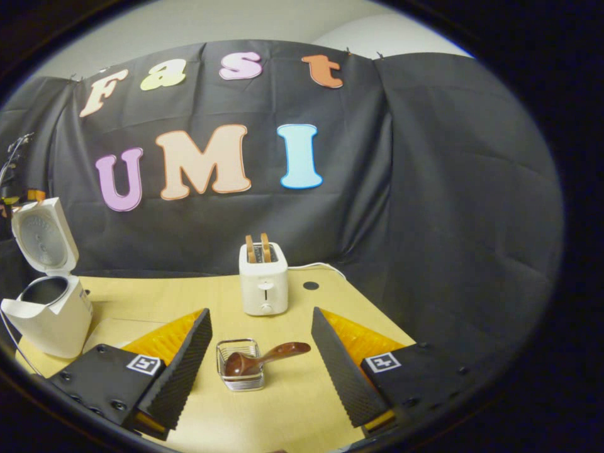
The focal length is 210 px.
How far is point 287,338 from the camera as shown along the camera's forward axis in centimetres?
42.5

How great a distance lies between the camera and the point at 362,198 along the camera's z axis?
2.702ft

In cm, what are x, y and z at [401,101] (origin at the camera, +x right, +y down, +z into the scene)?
(49.3, -63.8, 68.1)

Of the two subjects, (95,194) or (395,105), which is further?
(395,105)

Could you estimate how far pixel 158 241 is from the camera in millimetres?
678

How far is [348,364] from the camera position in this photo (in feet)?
0.236

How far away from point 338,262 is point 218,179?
0.630 m

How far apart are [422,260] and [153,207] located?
1.133 meters

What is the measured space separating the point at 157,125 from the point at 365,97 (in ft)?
3.053

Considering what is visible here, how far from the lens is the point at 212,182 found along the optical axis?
69.3cm

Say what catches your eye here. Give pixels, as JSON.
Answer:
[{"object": "cooker", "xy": [46, 308]}, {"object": "spoon", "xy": [263, 359]}]

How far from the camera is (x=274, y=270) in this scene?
1.544 feet

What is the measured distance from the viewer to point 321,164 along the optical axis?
77.1cm

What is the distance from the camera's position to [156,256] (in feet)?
2.252

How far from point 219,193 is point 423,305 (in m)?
1.007

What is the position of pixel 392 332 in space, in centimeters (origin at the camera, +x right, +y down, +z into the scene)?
(25.9, 31.1, 43.5)

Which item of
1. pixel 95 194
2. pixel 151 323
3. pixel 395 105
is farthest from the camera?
pixel 395 105

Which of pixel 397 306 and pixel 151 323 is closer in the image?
pixel 151 323
